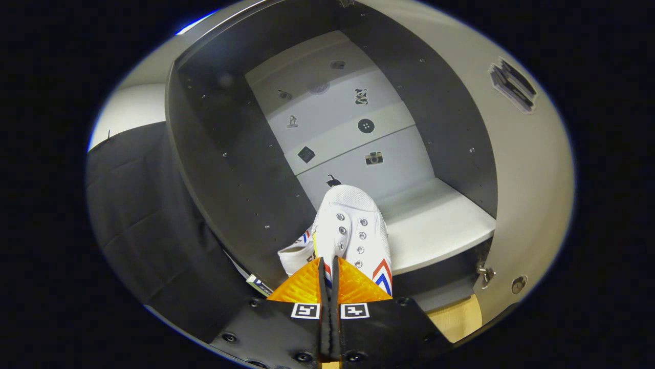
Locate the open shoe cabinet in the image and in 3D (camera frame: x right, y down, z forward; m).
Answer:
(230, 169), at (-0.165, -0.040, 0.234)

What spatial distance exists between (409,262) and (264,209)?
9.62 inches

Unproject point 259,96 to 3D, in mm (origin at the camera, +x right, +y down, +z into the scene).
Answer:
(-215, -319, 385)

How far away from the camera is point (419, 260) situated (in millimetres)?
179

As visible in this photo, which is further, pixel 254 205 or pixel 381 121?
pixel 381 121

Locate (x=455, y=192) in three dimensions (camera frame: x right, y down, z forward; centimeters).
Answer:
(23.9, 0.4, 26.1)

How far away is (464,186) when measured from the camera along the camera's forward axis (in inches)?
8.86

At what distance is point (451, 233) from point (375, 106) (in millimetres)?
346

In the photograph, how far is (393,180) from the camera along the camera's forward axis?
39.0 centimetres

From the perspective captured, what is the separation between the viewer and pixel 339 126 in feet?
1.235

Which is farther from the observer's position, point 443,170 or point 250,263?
point 443,170

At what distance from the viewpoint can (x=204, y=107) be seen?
0.667 ft

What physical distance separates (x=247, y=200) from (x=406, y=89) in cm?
38.9

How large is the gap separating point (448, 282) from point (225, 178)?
490mm

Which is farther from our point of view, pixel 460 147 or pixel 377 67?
pixel 377 67

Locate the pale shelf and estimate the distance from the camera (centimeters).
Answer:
(435, 225), 22.3 centimeters

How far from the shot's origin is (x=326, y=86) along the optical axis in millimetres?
351

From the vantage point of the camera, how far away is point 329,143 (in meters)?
0.392

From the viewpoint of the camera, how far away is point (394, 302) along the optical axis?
0.063 meters

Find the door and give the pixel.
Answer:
(532, 169)
